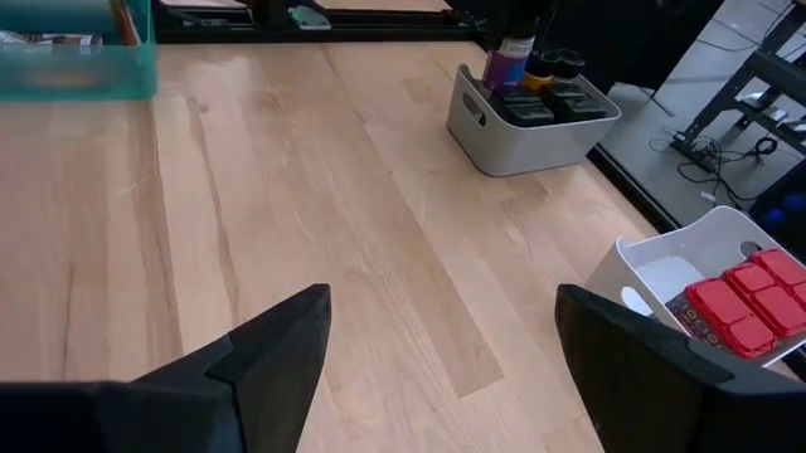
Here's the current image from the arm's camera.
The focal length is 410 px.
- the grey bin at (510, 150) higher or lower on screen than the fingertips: higher
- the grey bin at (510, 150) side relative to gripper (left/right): right
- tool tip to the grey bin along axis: 15.0 in
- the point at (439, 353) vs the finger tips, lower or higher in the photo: lower
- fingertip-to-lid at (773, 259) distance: 17.1 in
